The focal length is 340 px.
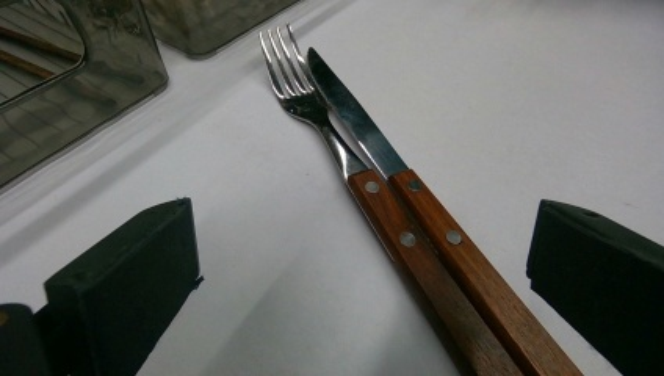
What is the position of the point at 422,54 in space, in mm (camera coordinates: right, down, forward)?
(60, -89, 225)

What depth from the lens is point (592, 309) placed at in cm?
7.1

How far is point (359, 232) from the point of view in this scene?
0.462ft

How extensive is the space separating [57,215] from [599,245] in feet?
0.584

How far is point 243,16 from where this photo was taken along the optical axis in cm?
21.2

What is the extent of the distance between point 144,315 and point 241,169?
9.7 centimetres

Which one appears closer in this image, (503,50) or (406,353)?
(406,353)

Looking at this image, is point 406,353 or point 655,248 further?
point 406,353

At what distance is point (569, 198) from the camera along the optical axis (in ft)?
0.522

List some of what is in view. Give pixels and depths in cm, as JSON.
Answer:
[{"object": "fork", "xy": [309, 97], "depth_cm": 18.4}, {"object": "knife", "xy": [356, 118], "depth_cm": 17.4}]

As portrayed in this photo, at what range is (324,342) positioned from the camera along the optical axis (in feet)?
0.375

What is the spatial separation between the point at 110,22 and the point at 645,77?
316 millimetres

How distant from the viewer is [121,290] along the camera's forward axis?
5.8 centimetres

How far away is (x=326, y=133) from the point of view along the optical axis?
167 mm

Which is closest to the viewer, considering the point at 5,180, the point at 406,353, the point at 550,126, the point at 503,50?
the point at 406,353

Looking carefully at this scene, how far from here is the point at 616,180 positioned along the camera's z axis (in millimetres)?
168

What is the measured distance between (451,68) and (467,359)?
0.580ft

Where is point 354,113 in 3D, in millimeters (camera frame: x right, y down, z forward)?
(12, -38, 176)
